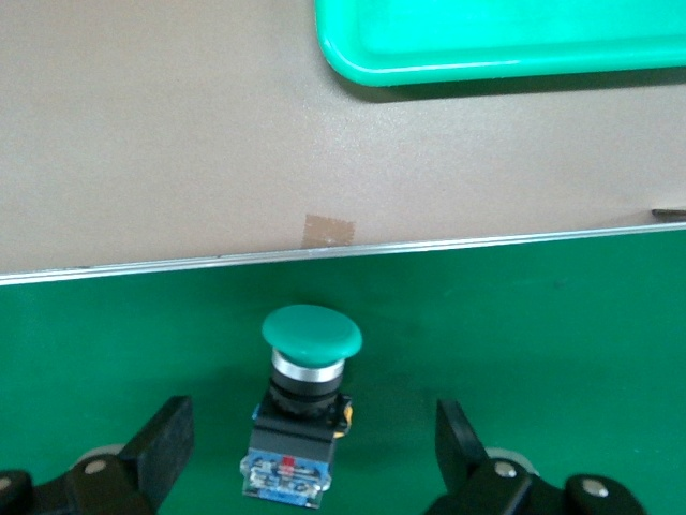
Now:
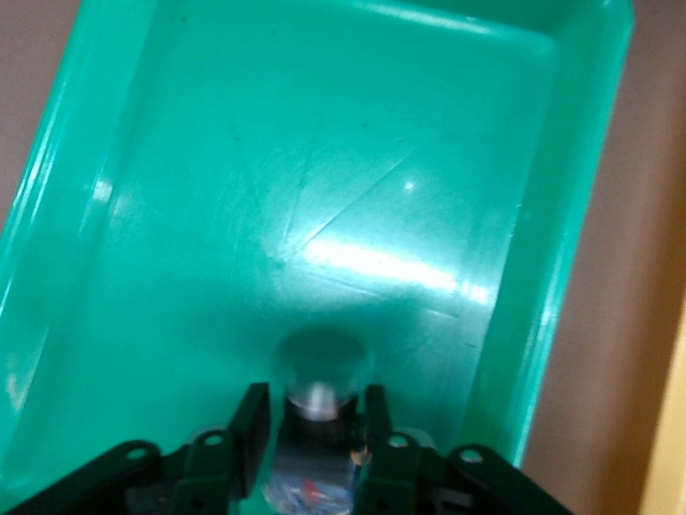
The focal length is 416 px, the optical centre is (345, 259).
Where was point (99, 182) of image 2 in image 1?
out of view
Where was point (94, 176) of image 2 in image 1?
out of view
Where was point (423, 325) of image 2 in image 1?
out of view
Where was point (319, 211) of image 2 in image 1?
out of view
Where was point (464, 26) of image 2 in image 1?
out of view
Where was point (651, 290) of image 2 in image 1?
out of view
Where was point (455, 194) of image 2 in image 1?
out of view
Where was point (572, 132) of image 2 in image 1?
out of view
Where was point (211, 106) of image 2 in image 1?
out of view
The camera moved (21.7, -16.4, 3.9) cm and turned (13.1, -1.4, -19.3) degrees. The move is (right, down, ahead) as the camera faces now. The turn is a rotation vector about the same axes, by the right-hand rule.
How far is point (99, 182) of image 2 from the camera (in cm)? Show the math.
Same point in image 1: out of view, so can't triangulate
Depth: about 21.6 cm
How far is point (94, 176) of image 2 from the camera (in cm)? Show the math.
Same point in image 1: out of view, so can't triangulate
Depth: about 21.5 cm
